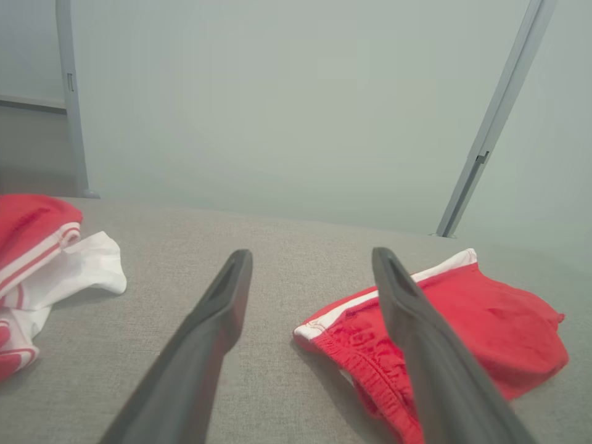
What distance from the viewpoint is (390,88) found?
27.60 inches

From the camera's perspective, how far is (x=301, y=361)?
0.241 m

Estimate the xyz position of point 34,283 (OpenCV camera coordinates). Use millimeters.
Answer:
(-204, 48, 242)

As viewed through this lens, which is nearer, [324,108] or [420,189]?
[324,108]

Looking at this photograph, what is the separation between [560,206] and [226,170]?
995 millimetres

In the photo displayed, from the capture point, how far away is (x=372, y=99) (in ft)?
2.328

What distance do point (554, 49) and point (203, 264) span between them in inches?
36.05

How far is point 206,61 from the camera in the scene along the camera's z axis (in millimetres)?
655

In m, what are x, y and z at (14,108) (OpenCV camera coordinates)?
(-2.028, -0.822, 2.258)

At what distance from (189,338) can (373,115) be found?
745 mm

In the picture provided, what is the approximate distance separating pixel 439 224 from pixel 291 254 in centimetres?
65.4

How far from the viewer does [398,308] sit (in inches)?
2.97

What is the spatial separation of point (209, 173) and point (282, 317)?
1.830 feet

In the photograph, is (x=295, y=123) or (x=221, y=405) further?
(x=295, y=123)

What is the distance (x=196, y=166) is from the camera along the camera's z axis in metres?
0.750

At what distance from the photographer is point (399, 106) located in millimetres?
720

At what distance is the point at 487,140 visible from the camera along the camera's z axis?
2.526ft

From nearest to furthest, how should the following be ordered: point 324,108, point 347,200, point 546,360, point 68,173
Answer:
point 546,360
point 324,108
point 347,200
point 68,173

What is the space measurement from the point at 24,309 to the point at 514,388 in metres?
0.403

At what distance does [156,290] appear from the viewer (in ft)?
0.950

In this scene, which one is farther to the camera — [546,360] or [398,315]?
[546,360]

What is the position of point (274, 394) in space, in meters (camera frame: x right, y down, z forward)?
(-0.016, 0.125, 0.215)

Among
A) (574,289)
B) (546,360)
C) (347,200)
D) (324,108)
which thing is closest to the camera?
(546,360)
